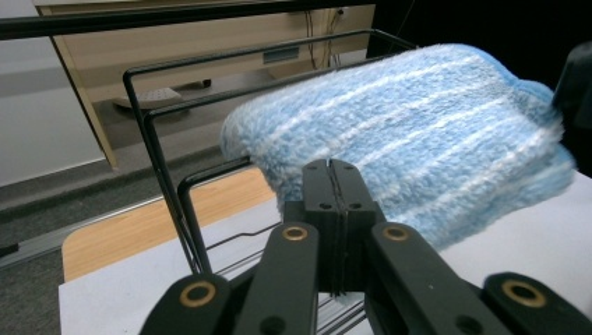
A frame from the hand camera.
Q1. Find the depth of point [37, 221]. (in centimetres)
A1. 114.3 centimeters

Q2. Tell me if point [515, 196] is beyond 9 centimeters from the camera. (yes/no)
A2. yes

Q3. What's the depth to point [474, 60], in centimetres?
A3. 16.2 centimeters

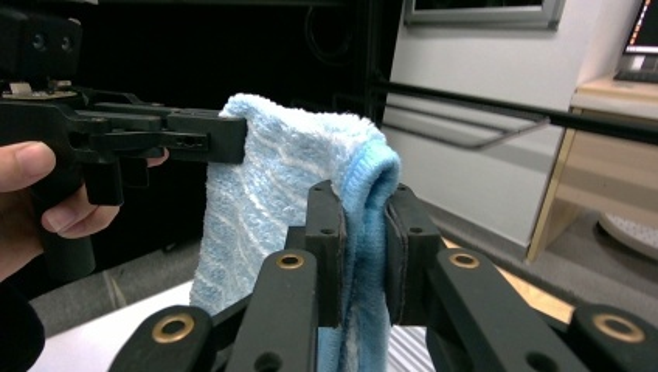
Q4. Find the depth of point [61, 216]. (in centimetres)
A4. 17.4 centimeters

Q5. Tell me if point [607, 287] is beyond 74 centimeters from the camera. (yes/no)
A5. yes

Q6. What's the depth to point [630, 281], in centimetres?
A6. 132.5 centimeters

